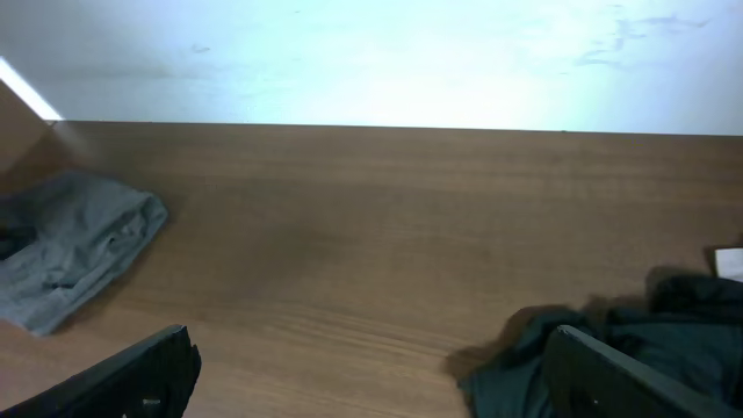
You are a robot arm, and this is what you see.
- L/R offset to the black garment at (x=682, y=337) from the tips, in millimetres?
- 312 millimetres right
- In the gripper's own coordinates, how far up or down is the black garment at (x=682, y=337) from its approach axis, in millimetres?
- 201 millimetres down
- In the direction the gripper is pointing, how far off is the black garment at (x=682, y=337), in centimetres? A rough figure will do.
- Approximately 22 centimetres
